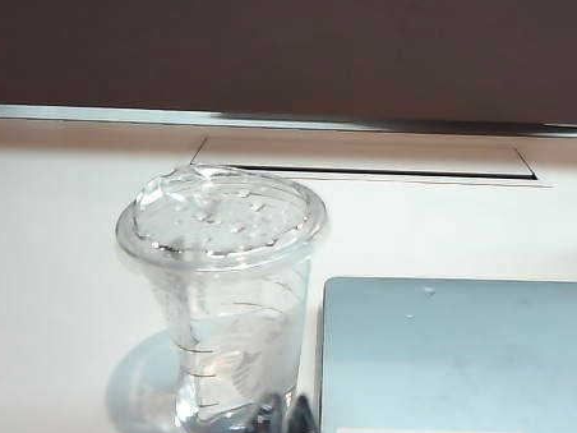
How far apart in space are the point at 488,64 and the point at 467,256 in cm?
31.4

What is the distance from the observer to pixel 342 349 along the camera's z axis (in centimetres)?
34.0

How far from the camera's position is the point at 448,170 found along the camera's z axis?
0.620 metres

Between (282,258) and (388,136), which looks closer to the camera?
(282,258)

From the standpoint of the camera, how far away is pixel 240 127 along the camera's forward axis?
0.743 metres

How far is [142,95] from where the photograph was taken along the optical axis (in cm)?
73.6

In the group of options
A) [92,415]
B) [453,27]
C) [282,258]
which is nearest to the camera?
[282,258]

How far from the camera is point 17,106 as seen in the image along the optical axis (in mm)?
760

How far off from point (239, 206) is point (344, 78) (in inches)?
18.20

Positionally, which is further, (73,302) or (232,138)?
(232,138)

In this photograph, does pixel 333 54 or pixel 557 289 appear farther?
pixel 333 54

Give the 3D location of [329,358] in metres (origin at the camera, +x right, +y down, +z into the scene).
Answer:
(0.024, 0.080, 0.333)

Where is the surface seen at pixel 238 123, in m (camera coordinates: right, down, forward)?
(-0.064, -0.119, 0.741)

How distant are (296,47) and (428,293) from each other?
1.311ft

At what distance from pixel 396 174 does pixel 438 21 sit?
19.5 cm

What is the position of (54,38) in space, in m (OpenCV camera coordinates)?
(-0.275, -0.211, 0.707)

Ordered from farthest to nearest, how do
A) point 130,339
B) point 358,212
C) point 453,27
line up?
point 453,27 > point 358,212 > point 130,339

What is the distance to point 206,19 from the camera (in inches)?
26.66

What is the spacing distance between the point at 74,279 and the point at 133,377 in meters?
0.122

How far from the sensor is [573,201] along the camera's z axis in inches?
21.70

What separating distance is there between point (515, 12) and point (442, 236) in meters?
0.318

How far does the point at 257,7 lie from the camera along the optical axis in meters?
0.664

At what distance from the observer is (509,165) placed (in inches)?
24.85
